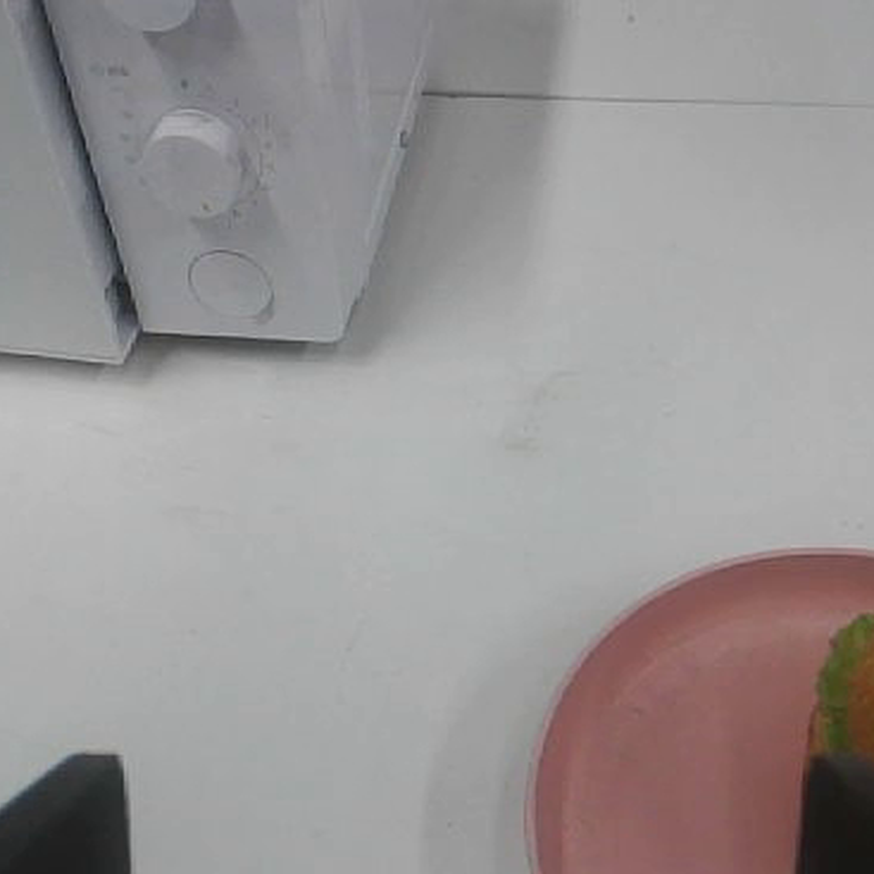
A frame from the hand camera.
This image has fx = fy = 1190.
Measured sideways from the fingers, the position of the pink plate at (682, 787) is 2.9 inches right.
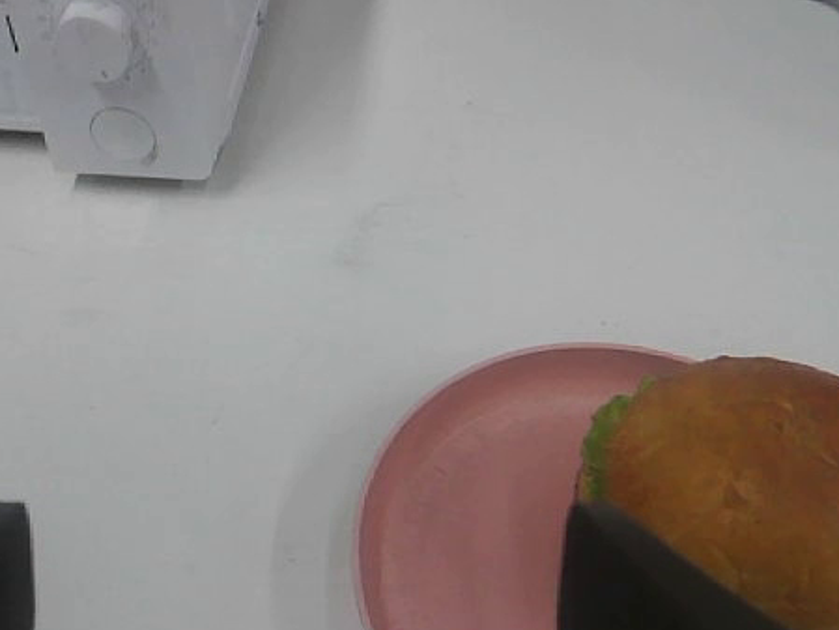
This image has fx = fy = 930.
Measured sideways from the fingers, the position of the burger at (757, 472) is 5.3 inches right.
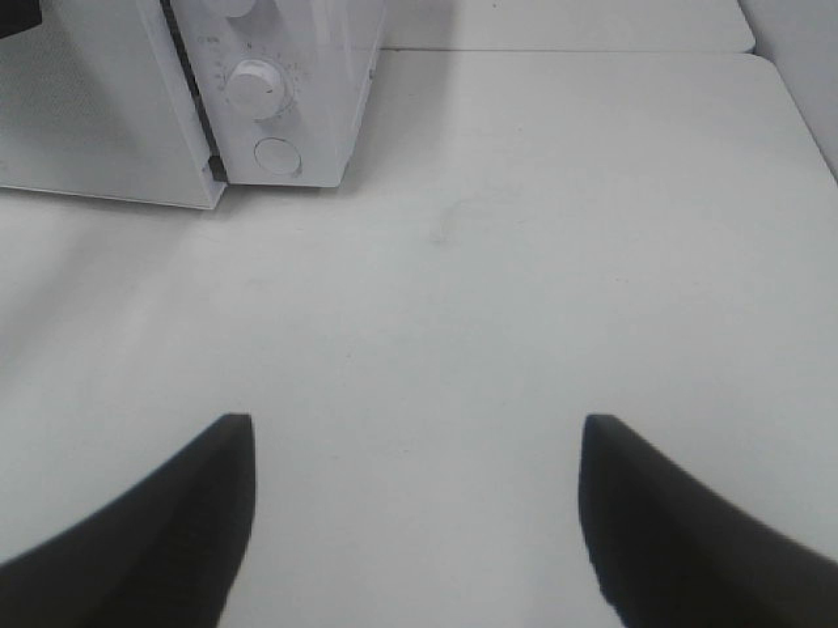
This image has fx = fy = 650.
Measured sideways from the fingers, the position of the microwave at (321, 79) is 2.4 inches left.
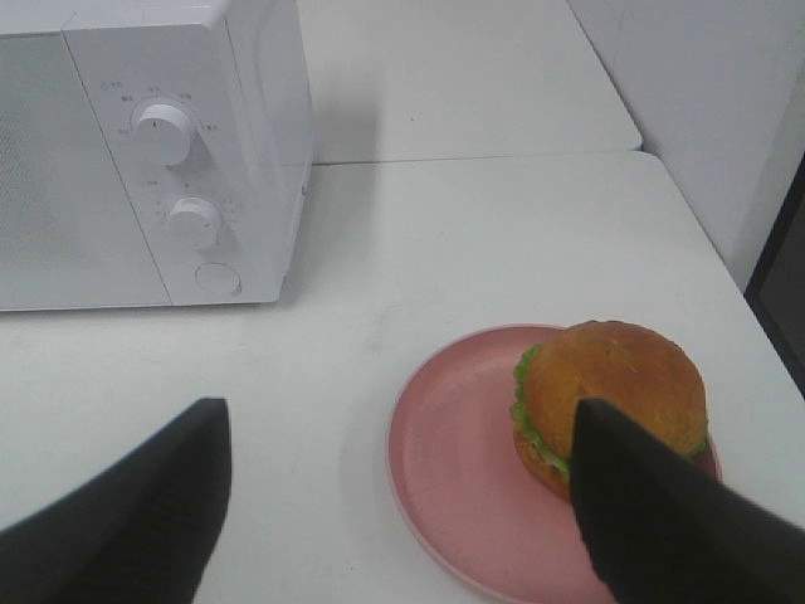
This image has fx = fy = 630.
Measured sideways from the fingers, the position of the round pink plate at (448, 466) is 1.4 inches right.
